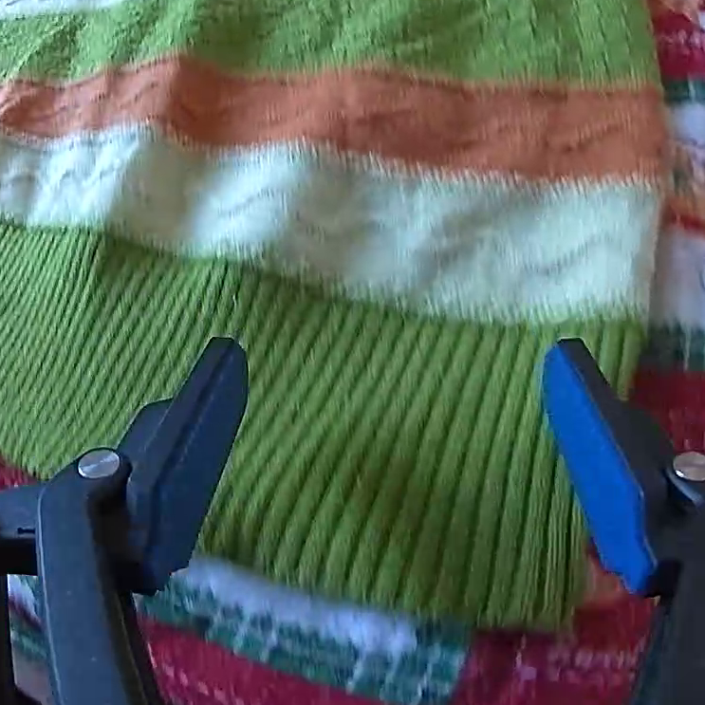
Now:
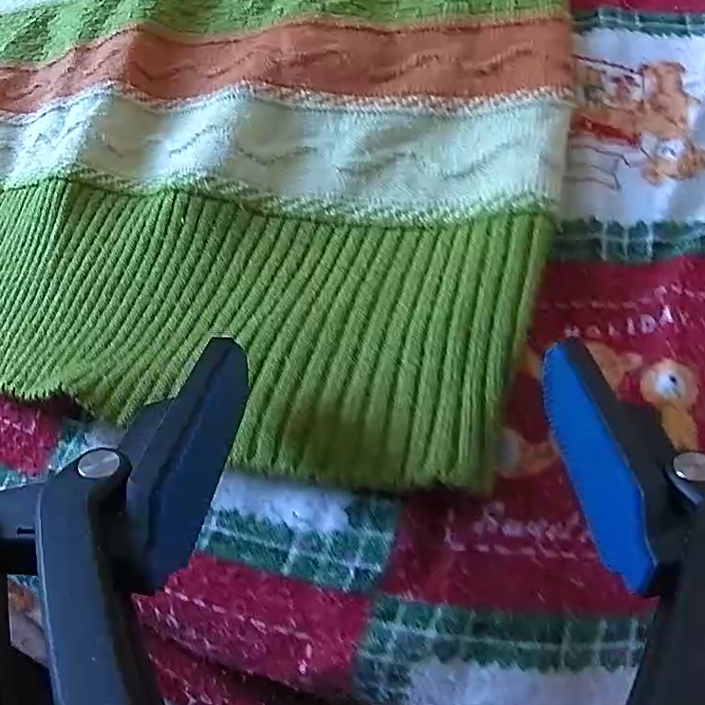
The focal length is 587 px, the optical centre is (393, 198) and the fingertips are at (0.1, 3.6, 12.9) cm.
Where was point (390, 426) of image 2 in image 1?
[472, 558]
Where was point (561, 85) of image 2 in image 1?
[653, 172]
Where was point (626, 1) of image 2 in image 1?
out of view
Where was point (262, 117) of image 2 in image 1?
[325, 184]
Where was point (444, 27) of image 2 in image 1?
[528, 91]
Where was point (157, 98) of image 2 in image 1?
[200, 143]
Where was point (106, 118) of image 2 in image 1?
[144, 163]
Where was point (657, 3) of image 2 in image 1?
out of view
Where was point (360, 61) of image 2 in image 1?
[434, 123]
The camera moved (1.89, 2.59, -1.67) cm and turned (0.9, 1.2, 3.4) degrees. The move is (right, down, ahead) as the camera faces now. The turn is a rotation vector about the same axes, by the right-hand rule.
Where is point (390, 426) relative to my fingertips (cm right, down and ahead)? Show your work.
In image 1: (472, 558)
Lens distortion: too large to triangulate
Depth ≈ 12.5 cm
Right of the camera ≈ -0.1 cm
Down from the camera ≈ 5.1 cm
Offset = (right, down, depth) - fingertips = (-0.1, 5.1, 12.5) - (0.1, 3.6, 12.9) = (-0.2, 1.5, -0.4) cm
Between the fingers? maybe
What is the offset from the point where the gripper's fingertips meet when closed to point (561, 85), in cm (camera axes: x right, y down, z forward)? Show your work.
In image 1: (653, 172)
Lens distortion: significant, but it mostly cancels in the depth
Without the rotation = (653, 172) rotated by (-0.9, -1.2, -3.4) degrees = (637, 167)
Shift in y = 167 - 85 = 82 px
Pixels from centre = 167 - 198 = -31 px
Depth = (focal length × move down - pixels from centre × move ahead) / shift = (587 × 2.59 - (-31) × (-1.67)) / 82 = (1520.33 - 51.77) / 82 = 1468.56 / 82 = 17.9 cm
Right of the camera ≈ 5.3 cm
Down from the camera ≈ -3.6 cm
Offset = (right, down, depth) - fingertips = (5.3, -3.6, 17.9) - (0.1, 3.6, 12.9) = (5.2, -7.2, 5.0) cm
Between the fingers? no
